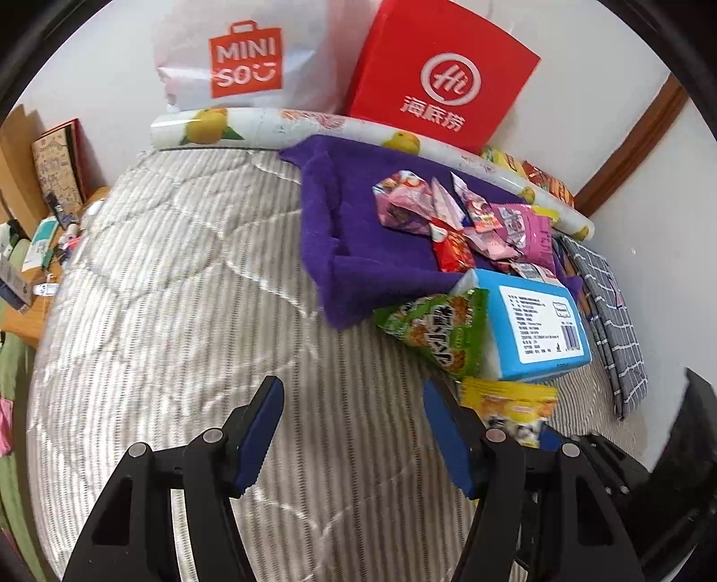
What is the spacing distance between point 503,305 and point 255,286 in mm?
190

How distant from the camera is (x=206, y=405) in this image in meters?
0.15

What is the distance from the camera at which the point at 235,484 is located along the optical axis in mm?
60

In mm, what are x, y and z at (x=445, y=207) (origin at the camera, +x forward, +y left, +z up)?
(238, -88, 99)

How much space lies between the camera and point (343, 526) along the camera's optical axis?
0.445ft

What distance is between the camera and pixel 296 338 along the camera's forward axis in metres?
0.19

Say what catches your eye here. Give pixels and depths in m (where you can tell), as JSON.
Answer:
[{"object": "purple towel", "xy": [358, 237], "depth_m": 0.252}, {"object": "white Miniso bag", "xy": [242, 58]}, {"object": "grey checked cloth", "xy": [614, 323]}, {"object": "red paper bag", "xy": [443, 80]}, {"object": "fruit-printed roll", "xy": [358, 134], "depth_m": 0.287}]

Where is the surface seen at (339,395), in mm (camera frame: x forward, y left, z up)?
(181, 9, -57)

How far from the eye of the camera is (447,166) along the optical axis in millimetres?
331

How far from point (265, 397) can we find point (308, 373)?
8.5 centimetres

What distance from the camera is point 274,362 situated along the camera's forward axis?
0.592 feet

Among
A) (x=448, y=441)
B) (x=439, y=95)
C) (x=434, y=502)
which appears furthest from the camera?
(x=439, y=95)

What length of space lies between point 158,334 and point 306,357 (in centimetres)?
11.2

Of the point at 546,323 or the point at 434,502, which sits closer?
the point at 434,502

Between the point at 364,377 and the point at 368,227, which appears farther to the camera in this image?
the point at 368,227

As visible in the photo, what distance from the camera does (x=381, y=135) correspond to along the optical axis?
29.2 cm

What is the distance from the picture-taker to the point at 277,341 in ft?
0.62

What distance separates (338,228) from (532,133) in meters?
0.53
